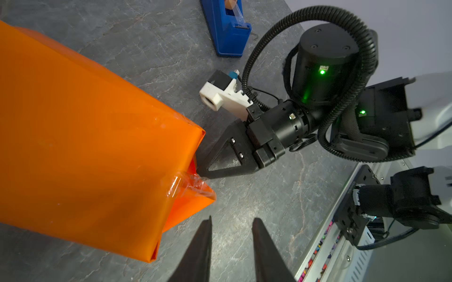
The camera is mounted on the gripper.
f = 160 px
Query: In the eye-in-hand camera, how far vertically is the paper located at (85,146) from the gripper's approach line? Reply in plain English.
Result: 2.4 cm up in the wrist view.
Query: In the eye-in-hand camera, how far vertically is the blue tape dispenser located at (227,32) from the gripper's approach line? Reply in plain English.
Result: 12.1 cm up in the wrist view.
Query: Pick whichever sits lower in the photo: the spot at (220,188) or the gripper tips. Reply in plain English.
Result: The gripper tips are lower in the photo.
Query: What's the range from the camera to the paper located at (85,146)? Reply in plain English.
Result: That's 13.1 cm.
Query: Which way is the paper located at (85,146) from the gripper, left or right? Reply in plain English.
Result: The answer is left.
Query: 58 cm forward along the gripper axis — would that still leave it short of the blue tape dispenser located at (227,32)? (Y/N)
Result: N.
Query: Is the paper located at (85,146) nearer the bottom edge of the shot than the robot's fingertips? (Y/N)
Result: N.
